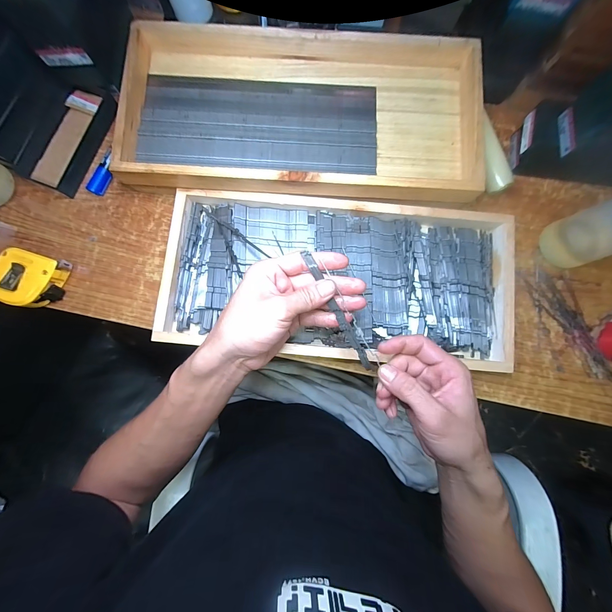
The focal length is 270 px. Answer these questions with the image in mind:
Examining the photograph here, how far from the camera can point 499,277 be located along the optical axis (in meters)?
0.339

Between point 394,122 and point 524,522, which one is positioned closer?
point 394,122

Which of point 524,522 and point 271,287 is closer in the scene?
point 271,287

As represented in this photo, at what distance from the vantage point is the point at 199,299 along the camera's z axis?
13.32 inches

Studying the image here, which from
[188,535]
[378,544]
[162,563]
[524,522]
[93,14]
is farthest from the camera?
[524,522]

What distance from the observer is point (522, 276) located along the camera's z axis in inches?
14.26

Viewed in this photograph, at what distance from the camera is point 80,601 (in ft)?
0.563

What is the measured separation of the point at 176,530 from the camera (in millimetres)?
228

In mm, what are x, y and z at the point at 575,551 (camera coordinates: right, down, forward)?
(1036, 943, 1038)

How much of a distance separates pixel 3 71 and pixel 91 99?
88 millimetres

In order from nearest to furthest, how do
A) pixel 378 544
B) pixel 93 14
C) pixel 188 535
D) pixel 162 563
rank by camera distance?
pixel 162 563, pixel 188 535, pixel 378 544, pixel 93 14

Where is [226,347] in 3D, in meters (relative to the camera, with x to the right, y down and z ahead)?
(-0.068, 0.035, 0.229)

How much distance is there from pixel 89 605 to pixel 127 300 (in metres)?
0.285

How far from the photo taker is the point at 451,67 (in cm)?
35.6

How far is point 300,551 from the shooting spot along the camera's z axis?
221 mm

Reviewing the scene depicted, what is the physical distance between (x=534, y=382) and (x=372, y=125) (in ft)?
1.284

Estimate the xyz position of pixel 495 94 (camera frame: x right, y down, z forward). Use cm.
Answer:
(27.1, -30.2, 38.5)

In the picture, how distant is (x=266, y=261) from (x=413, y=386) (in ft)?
0.575

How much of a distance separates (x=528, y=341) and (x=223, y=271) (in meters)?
0.403

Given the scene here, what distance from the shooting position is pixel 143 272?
35.9 centimetres

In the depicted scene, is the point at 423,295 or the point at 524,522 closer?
the point at 423,295

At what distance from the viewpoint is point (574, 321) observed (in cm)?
35.2

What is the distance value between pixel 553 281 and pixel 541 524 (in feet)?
1.201
